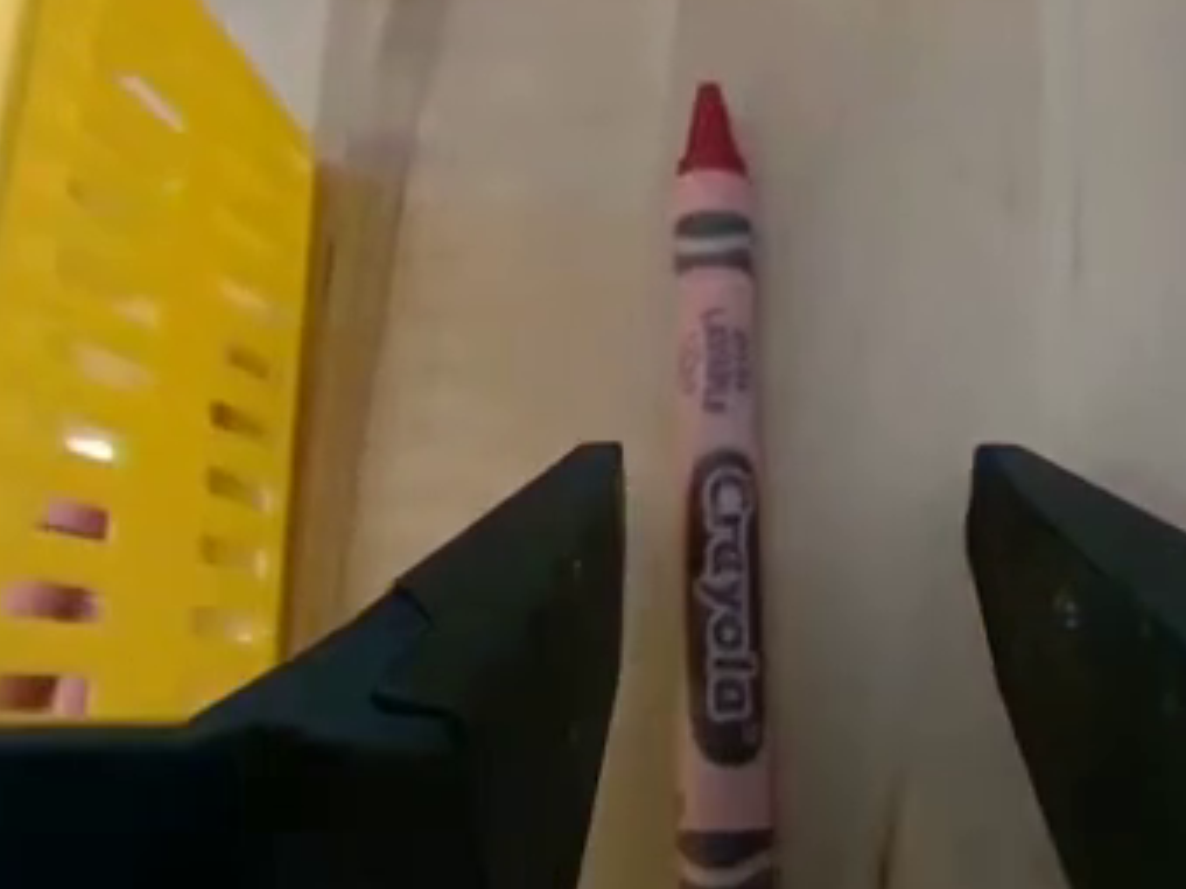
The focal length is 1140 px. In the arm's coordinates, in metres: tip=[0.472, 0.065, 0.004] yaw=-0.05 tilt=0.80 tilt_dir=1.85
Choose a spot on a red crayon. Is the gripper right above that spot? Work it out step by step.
Red crayon: pixel (718, 498)
Going straight down, the gripper lands at: (822, 508)
Error right in the picture ~ -0.009 m
Error up in the picture ~ 0.001 m
Picture right, in the arm's axes = (cos(yaw), sin(yaw)) = (cos(-0.05), sin(-0.05)) = (0.999, -0.050)
Picture up, in the arm's axes = (-sin(yaw), cos(yaw)) = (0.050, 0.999)
Move = error right * picture right + error up * picture up = -0.009 * (0.999, -0.050) + 0.001 * (0.050, 0.999) = (-0.009, 0.001) m
Target = tip + move = (0.472, 0.065) + (-0.009, 0.001) = (0.463, 0.066) m
Distance to move = sqrt((-0.009)**2 + 0.001**2) = 0.009 m
Lined up (within 0.02 m)? 0.009 < 0.02, so yes
